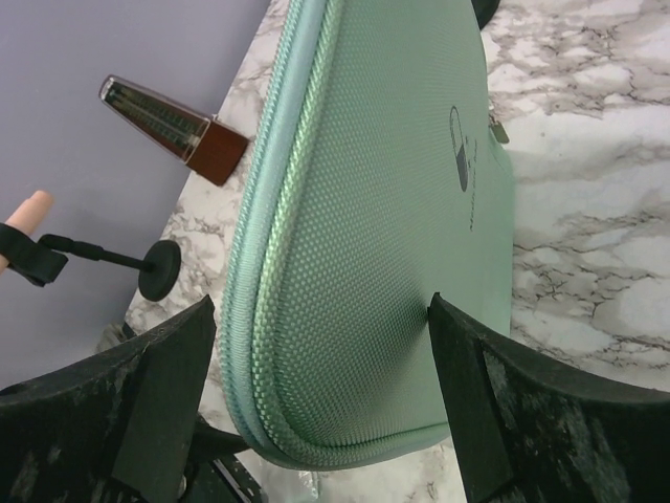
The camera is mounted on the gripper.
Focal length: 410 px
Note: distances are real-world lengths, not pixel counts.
The distance of the point at (x=380, y=131) from the point at (x=436, y=145) is about 5 centimetres.
The range from the camera to the point at (x=380, y=131) is 13 centimetres.
Of the point at (x=183, y=49) and the point at (x=312, y=104), the camera is farther from the point at (x=183, y=49).
The photo places the point at (x=80, y=311) at a depth of 73 centimetres.
